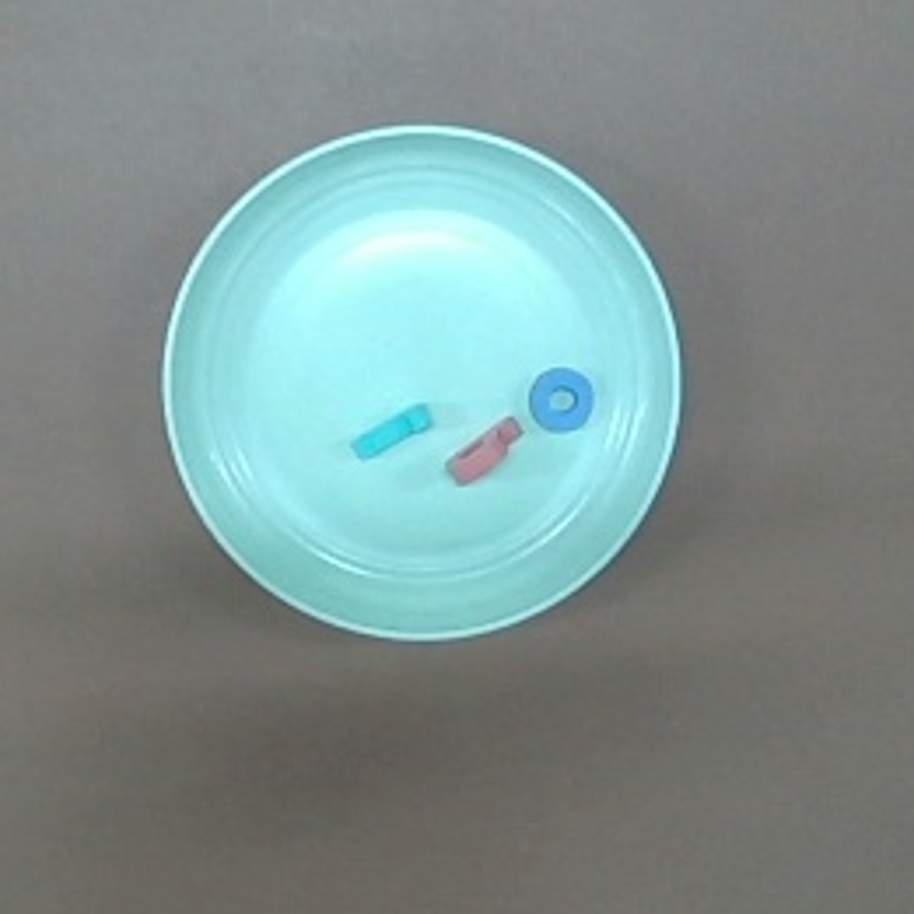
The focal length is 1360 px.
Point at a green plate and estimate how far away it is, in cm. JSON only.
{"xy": [428, 267], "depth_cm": 53.1}
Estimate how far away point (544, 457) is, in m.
0.54
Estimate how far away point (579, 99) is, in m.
0.53
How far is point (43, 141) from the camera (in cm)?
52.8
